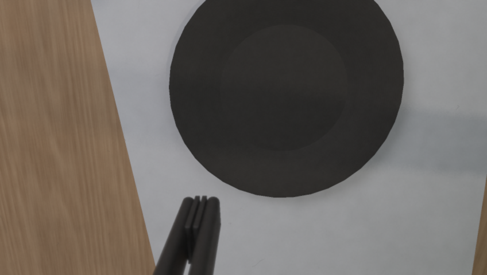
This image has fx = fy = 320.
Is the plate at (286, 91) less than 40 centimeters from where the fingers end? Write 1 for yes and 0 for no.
1
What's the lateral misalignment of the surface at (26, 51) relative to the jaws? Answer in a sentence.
With respect to the gripper tips, the lateral displacement of the surface at (26, 51) is 21.2 centimeters left.
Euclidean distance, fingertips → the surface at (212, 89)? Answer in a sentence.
Distance from the claw tips to the surface at (212, 89) is estimated at 21.4 centimeters.
